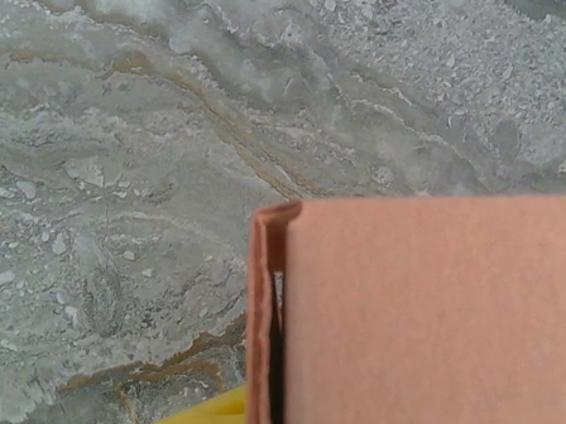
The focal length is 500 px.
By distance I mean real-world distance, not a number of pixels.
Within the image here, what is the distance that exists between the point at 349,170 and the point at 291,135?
0.070ft

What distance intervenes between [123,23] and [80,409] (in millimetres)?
108

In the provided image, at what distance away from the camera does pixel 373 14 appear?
0.544ft

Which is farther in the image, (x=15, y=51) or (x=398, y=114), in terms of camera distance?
(x=398, y=114)

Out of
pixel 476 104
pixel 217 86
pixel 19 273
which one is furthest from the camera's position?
pixel 476 104

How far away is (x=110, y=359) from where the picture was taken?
131mm

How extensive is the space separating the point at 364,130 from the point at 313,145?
1.8 cm

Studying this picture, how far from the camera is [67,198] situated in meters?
0.134

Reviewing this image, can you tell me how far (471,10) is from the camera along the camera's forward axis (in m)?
0.176

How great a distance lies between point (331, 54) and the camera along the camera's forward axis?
16.0 cm

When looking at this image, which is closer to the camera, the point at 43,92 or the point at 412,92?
the point at 43,92

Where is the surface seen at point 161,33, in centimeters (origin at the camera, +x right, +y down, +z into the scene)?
(-3.6, -5.2, 14.7)

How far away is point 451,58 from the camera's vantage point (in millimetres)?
172

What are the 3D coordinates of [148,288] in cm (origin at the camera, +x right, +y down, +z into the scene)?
(-3.7, 2.1, 13.6)

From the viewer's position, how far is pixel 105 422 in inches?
5.07

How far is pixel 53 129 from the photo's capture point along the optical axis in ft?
0.444

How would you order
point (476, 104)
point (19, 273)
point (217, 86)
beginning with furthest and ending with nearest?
point (476, 104) → point (217, 86) → point (19, 273)

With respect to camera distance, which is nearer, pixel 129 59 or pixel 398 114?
pixel 129 59

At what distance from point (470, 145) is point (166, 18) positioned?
0.106m

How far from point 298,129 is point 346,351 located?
126 mm

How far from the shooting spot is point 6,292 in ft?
0.417

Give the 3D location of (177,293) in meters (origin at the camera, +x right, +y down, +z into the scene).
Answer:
(-0.030, 0.023, 0.138)

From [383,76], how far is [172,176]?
76 millimetres
